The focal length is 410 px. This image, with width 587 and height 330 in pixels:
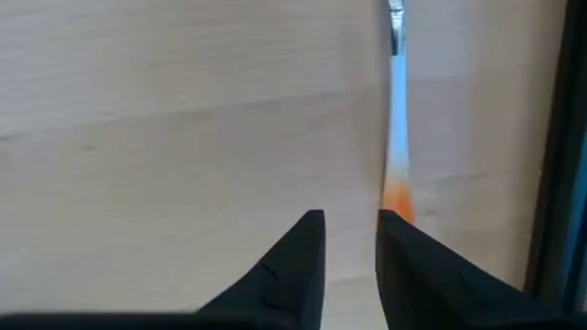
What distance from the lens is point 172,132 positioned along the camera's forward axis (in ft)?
0.525

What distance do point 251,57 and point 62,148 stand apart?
0.080m

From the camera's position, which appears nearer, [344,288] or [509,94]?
[509,94]

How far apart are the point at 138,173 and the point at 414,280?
0.406ft

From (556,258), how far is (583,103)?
79 mm

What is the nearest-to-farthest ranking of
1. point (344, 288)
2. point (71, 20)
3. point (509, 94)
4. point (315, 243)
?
point (315, 243), point (71, 20), point (509, 94), point (344, 288)

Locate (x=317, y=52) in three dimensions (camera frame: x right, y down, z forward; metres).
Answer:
(0.009, -0.042, 0.151)

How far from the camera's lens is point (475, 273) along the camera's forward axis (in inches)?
2.64

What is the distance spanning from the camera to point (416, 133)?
0.557 feet

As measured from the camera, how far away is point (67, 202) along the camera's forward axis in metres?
0.168

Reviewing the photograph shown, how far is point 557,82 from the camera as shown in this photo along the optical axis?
0.164 metres

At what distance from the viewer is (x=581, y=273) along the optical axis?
19.2 centimetres

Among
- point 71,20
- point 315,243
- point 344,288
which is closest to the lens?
point 315,243

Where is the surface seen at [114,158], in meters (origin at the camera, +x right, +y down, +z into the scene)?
(-0.070, -0.003, 0.162)

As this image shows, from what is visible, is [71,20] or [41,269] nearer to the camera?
[71,20]

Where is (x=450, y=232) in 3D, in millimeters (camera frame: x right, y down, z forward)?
(77, 33, 194)

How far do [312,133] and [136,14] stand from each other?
77mm

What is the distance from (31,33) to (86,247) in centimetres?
8.9

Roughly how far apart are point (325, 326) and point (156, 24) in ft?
0.542

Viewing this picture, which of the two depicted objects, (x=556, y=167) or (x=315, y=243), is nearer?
(x=315, y=243)

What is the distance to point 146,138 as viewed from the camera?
0.160 m

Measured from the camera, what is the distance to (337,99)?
15.9 cm

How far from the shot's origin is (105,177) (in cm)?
16.5
